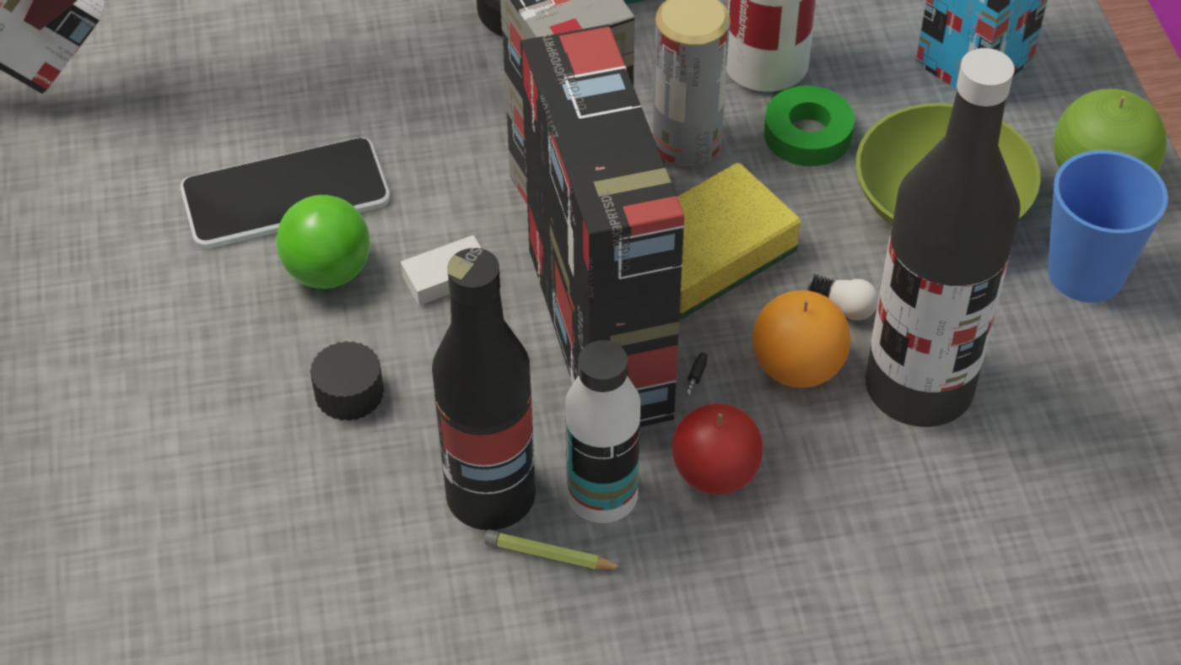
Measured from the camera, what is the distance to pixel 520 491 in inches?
49.61

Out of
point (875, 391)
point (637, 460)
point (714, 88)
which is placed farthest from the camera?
point (714, 88)

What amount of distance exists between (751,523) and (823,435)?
0.089 metres

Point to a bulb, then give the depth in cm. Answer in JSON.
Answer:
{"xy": [847, 295], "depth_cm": 137.1}

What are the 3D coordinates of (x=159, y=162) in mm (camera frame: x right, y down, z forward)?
(-329, -130, 1488)

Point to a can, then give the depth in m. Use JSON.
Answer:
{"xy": [690, 80], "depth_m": 1.407}

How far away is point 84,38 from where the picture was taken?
1464 mm

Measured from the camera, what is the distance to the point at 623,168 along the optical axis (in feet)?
3.919

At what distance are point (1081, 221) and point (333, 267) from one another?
20.37 inches

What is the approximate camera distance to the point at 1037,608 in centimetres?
124.2

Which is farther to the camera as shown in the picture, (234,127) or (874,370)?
(234,127)

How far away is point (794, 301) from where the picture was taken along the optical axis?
52.05 inches

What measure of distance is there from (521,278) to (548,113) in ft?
0.708

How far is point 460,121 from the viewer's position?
151.4cm

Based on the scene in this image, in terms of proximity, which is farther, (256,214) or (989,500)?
(256,214)

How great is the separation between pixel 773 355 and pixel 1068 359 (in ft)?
0.714

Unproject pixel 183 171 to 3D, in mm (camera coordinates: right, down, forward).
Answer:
(-309, -122, 1482)

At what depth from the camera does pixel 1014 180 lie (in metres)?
1.446

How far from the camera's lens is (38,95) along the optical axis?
1.533 m
